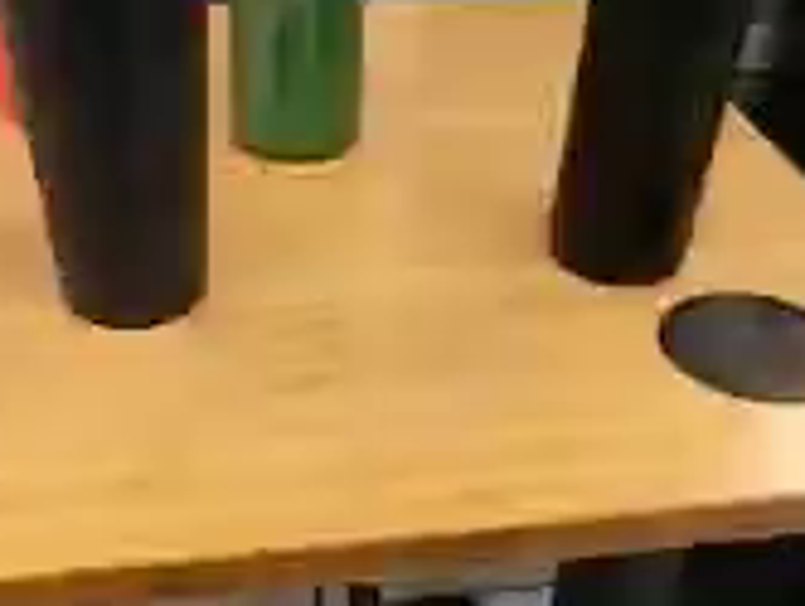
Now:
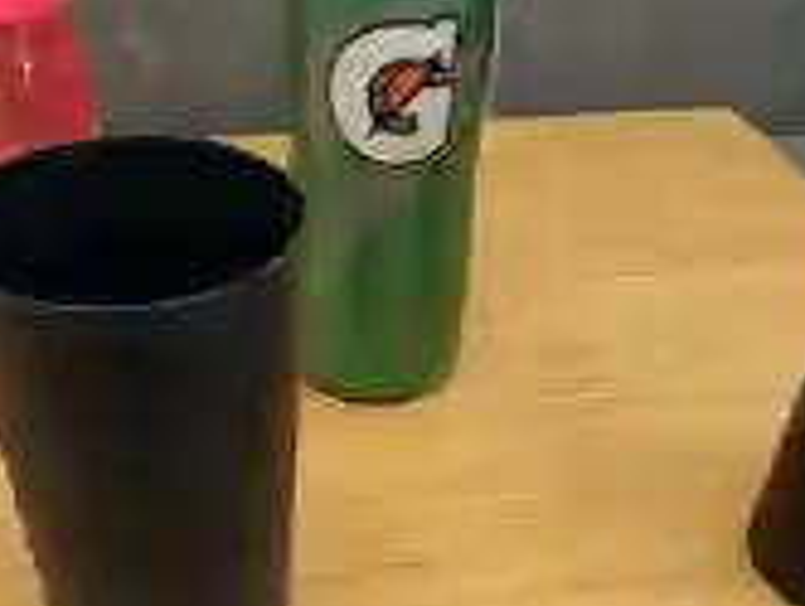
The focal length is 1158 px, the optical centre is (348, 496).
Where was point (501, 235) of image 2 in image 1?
[409, 68]
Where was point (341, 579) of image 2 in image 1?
[253, 251]
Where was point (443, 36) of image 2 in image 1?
out of view
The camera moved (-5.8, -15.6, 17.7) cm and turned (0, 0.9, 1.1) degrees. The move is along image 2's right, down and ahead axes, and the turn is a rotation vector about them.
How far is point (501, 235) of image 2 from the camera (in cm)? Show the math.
Same point in image 1: (409, 68)
Lens distortion: small
Without the rotation = (409, 68) rotated by (0, -0.9, -1.1) degrees = (383, 67)
Parallax in y = 67 - 235 = -168 px
Pixels from centre = 67 - 496 = -429 px
Depth = (focal length · move down - pixels from centre · move ahead) / parallax = (1158 · (-15.6) - (-429) · 17.7) / (-168) = (-18064.8 - (-7593.3)) / (-168) = -10471.5 / (-168) = 62.3 cm
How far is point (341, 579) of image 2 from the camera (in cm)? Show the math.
Same point in image 1: (253, 251)
Lens distortion: small
Without the rotation = (253, 251) rotated by (0, -0.9, -1.1) degrees = (230, 253)
Parallax in y = 253 - 579 = -326 px
Pixels from centre = 253 - 496 = -243 px
Depth = (focal length · move down - pixels from centre · move ahead) / parallax = (1158 · (-15.6) - (-243) · 17.7) / (-326) = (-18064.8 - (-4301.1)) / (-326) = -13763.7 / (-326) = 42.2 cm
